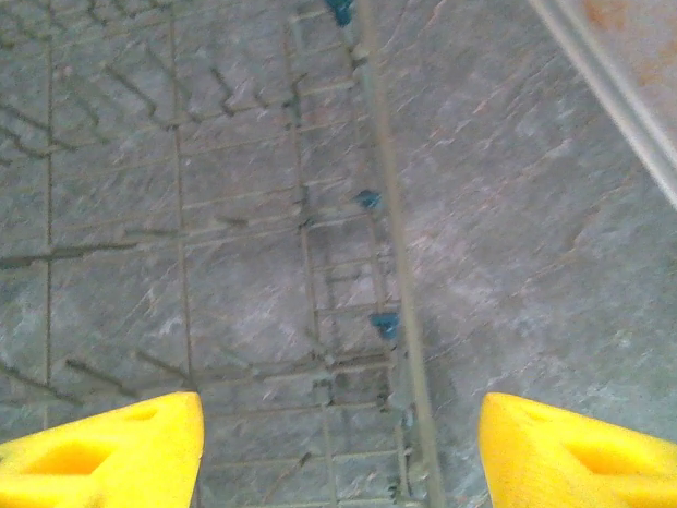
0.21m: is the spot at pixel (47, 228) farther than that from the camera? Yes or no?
Yes.

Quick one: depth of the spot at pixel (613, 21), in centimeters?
33.7cm.

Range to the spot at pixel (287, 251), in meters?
0.319m.

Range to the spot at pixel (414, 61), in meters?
0.328m.

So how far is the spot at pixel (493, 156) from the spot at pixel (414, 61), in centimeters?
9.8cm.

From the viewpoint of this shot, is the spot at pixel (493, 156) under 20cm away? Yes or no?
No.

